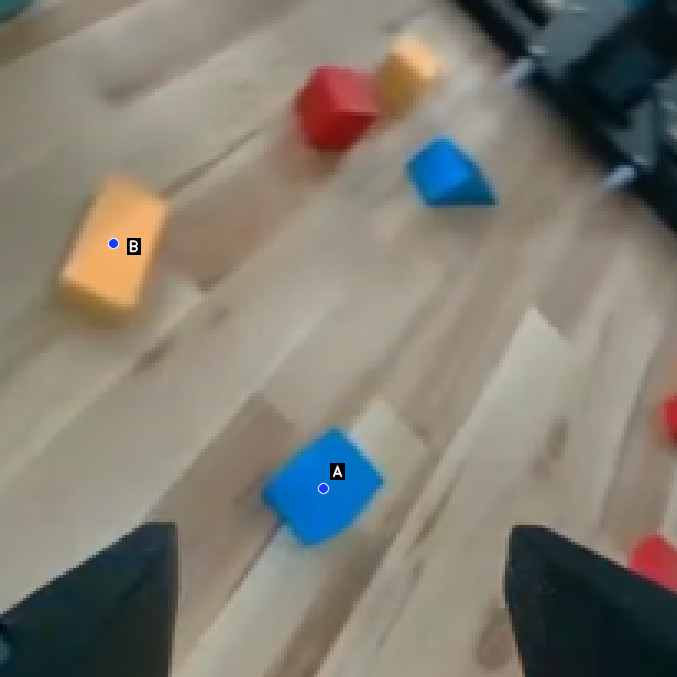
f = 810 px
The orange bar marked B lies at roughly 324 mm from the camera.
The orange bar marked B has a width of 33 mm.
